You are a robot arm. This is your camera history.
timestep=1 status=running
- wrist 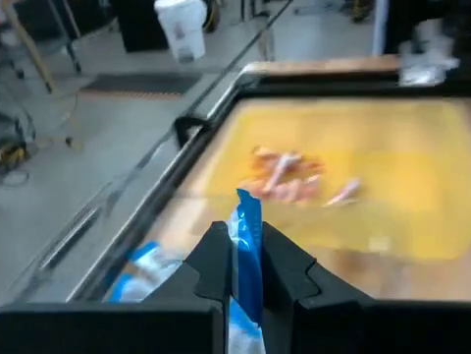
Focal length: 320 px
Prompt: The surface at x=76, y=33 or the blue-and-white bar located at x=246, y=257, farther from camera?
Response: The surface at x=76, y=33, it's more distant.

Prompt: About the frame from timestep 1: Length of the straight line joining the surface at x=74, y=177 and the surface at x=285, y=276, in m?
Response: Estimated: 2.34 m.

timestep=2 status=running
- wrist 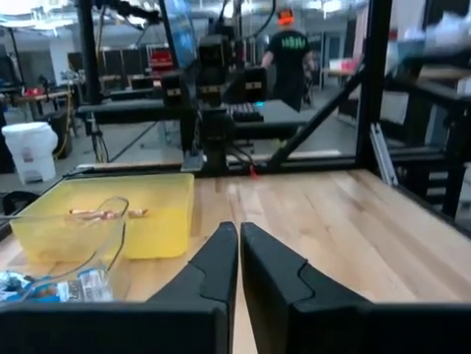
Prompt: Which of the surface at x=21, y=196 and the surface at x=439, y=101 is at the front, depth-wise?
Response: The surface at x=21, y=196 is the nearer one.

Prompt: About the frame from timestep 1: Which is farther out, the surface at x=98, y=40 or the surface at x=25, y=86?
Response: The surface at x=98, y=40 is the farther one.

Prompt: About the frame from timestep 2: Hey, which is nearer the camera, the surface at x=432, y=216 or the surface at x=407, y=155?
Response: Pretty sure it's the surface at x=432, y=216.

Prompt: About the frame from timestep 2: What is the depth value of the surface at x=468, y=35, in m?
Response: I'd estimate 1.95 m.

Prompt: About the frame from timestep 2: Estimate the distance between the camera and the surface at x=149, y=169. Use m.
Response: 0.80 m or so.

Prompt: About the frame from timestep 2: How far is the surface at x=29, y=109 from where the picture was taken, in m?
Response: 4.39 m.

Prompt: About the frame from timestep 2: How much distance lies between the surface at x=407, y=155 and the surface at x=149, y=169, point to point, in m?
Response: The distance is about 0.65 m.

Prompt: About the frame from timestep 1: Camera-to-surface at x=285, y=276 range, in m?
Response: Roughly 0.07 m from the viewpoint.

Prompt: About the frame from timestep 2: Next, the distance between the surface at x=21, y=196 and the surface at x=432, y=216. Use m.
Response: My estimate is 0.76 m.

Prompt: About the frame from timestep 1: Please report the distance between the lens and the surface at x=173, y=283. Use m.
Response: About 0.06 m from the camera.

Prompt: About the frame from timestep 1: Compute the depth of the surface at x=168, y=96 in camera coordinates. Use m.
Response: Roughly 2.89 m.

